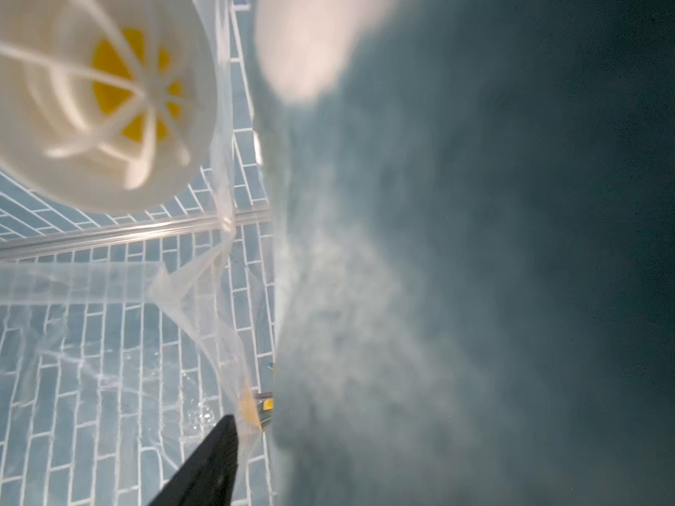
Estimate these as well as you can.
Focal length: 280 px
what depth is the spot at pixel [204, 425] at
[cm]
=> 55.6 centimeters
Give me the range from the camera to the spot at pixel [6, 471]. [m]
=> 0.486 meters
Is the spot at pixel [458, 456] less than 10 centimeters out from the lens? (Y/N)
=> Y
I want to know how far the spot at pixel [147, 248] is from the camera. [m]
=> 0.667 meters
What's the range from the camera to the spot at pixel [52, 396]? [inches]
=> 21.1 inches
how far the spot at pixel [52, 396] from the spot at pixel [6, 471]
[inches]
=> 5.0 inches
